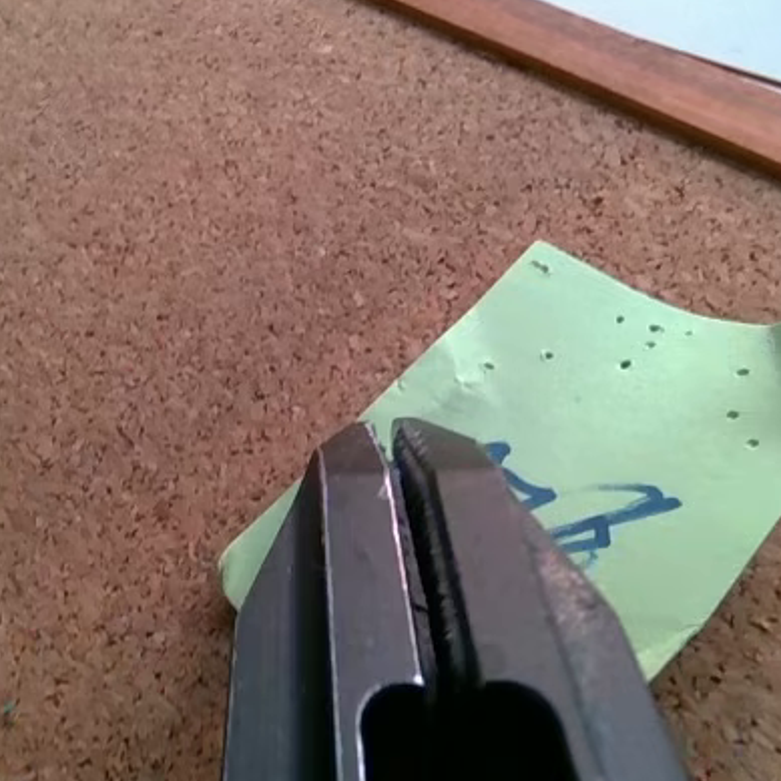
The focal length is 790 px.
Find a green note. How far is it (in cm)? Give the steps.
Position in the image: (657, 428)
Endpoints: (505, 276), (775, 519)
Size in the image = √((775 − 505)² + (519 − 276)²) = 363 px
True size ≈ 5.2 cm
Distance = focal length × true size / size in the image = 790 × 5.2 / 363 = 11.3 cm
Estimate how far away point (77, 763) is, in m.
0.092
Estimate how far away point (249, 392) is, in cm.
11.9
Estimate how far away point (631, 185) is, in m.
0.136
